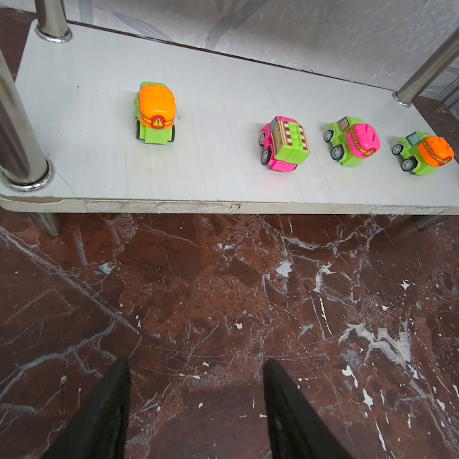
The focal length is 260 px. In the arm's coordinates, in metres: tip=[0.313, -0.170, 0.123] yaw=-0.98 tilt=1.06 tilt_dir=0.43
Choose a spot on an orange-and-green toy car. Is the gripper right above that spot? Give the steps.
Orange-and-green toy car: pixel (154, 101)
Where the gripper would land: (155, 392)
Error right in the picture ~ -0.028 m
Error up in the picture ~ 0.161 m
Picture right, in the arm's axes = (cos(yaw), sin(yaw)) = (cos(-0.98), sin(-0.98)) = (0.557, -0.830)
Picture up, in the arm's axes = (-sin(yaw), cos(yaw)) = (0.830, 0.557)
Move = error right * picture right + error up * picture up = -0.028 * (0.557, -0.830) + 0.161 * (0.830, 0.557) = (0.118, 0.113) m
Target = tip + move = (0.313, -0.170) + (0.118, 0.113) = (0.431, -0.057) m
Distance to move = sqrt(0.118**2 + 0.113**2) = 0.163 m
Lined up (within 0.02 m)? 0.163 >= 0.02, so no
